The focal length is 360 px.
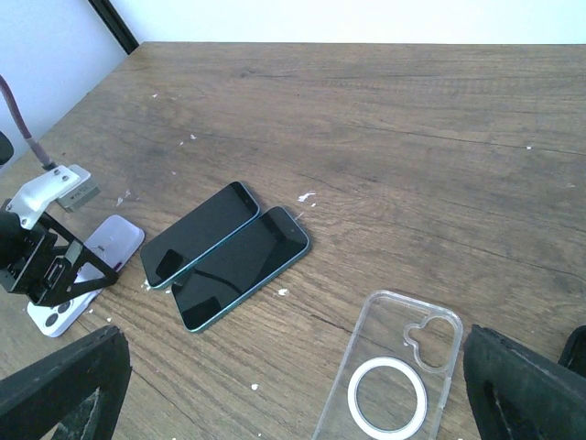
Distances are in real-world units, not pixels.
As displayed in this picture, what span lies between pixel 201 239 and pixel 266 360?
156 millimetres

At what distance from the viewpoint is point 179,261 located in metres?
0.389

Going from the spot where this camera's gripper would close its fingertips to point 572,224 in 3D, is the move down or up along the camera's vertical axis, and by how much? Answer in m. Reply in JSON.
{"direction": "up", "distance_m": 0.031}

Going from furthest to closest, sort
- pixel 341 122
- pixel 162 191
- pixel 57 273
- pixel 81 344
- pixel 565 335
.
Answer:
pixel 162 191, pixel 341 122, pixel 57 273, pixel 565 335, pixel 81 344

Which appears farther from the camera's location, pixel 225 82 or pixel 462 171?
pixel 225 82

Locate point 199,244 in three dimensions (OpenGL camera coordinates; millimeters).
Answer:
(-102, -27, -395)

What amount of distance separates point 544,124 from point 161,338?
17.14 inches

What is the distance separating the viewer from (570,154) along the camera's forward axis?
324 millimetres

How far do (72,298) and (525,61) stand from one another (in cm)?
56.3

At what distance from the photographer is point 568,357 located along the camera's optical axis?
236 millimetres

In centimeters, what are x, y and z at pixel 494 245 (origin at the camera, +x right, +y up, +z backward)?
(17.2, -2.1, -30.0)

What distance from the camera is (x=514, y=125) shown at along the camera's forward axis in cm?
36.3

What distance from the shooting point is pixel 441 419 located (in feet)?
0.796

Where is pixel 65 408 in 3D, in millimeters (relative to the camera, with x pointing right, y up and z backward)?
(-45, -38, -71)

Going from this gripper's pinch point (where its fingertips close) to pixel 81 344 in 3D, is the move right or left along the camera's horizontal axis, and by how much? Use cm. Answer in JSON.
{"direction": "left", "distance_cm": 4.9}

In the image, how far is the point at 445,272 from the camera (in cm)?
30.0

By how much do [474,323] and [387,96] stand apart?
294mm

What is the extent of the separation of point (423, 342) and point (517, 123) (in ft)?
0.816

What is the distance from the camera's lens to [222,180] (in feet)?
1.504

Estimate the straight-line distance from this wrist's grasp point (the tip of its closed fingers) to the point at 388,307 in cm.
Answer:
22.2

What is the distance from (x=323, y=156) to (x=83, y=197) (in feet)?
0.870

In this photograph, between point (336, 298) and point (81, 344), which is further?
point (336, 298)

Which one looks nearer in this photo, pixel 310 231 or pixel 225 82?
pixel 310 231

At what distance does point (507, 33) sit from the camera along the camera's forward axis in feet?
1.407

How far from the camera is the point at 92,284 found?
386 mm

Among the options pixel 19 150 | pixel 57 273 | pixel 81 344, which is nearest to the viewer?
pixel 81 344

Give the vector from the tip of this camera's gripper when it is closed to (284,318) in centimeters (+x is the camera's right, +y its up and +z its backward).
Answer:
(-0.8, -5.5, -22.8)
